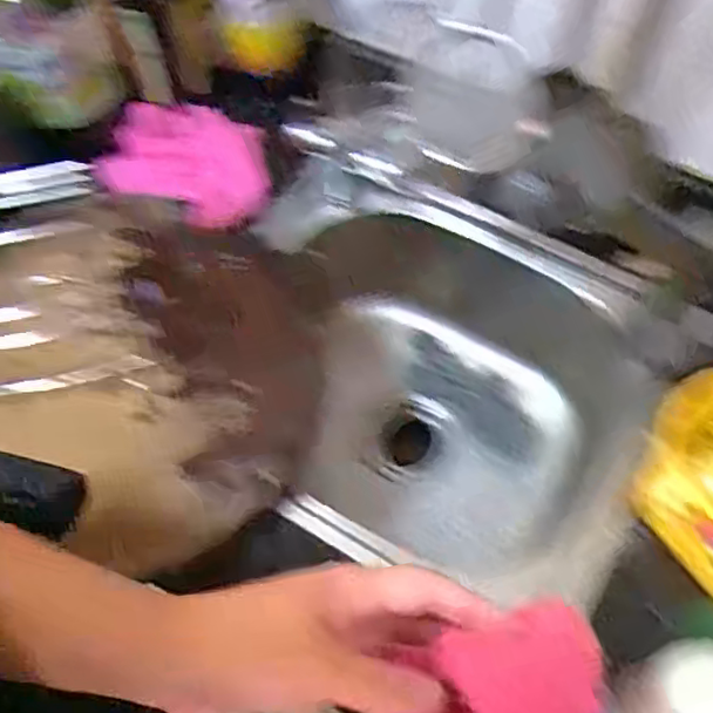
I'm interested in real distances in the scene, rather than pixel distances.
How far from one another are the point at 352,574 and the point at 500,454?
1.758ft

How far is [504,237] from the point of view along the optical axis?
0.770 m

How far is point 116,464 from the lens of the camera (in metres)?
0.587

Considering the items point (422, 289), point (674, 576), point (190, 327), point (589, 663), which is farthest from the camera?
point (422, 289)

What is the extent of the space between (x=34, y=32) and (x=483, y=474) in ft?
2.010

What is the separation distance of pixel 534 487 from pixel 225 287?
0.388 metres

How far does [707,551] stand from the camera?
0.554 meters

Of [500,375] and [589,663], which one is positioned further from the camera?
[500,375]

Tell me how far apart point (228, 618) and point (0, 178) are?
48.7 centimetres

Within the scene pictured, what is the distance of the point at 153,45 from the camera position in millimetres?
759

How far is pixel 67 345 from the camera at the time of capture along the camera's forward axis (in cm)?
61.5

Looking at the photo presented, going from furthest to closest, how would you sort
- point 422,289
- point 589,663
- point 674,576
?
point 422,289 > point 674,576 > point 589,663

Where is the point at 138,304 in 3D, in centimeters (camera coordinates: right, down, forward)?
(-19.7, -4.7, 68.8)

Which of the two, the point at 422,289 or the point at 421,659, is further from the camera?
the point at 422,289

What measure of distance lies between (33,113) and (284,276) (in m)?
0.289

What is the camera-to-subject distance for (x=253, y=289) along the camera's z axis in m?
0.714

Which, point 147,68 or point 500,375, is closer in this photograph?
point 147,68

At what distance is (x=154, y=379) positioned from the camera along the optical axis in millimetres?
618

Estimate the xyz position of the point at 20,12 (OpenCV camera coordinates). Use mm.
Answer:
(-286, -293, 645)

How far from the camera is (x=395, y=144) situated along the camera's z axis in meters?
0.716

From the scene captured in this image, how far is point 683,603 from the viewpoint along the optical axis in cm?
60.1

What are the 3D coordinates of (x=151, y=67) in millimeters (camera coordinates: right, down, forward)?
(-210, -297, 779)

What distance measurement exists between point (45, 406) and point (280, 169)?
1.228 ft
